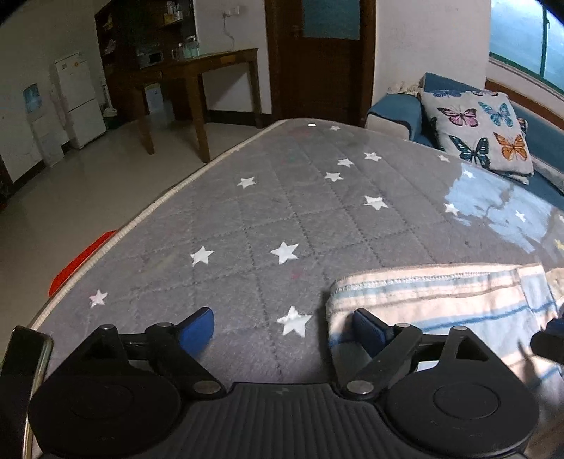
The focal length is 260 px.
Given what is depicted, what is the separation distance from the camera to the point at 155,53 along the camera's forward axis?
8.838ft

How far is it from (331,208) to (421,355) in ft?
0.677

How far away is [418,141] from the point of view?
1.129 m

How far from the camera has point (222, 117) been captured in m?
2.411

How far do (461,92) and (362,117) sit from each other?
0.897 m

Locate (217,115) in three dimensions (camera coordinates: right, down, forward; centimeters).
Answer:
(-68.8, -138.4, 241.9)

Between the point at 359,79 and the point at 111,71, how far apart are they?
11.849 ft

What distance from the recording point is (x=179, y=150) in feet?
6.784

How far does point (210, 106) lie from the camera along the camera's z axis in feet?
7.813

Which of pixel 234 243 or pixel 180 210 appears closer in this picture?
pixel 234 243

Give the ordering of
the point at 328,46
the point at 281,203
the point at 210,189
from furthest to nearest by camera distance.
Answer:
the point at 328,46, the point at 210,189, the point at 281,203

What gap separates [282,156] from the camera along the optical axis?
36.7 centimetres

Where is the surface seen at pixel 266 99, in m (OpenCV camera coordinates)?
(-0.155, -1.318, 2.053)

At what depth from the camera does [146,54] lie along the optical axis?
267.7cm

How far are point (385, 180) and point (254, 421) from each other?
1.068 ft

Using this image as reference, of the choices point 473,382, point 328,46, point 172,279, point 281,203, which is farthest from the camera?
point 328,46

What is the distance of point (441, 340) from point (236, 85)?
2.564m

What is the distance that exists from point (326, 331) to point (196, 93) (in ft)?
5.811

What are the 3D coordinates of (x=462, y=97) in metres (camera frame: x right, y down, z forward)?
(0.966, -0.818, 0.995)

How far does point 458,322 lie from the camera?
14.3 cm

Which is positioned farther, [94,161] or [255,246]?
[94,161]

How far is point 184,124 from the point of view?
2.588m

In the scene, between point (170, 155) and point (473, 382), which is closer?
point (473, 382)
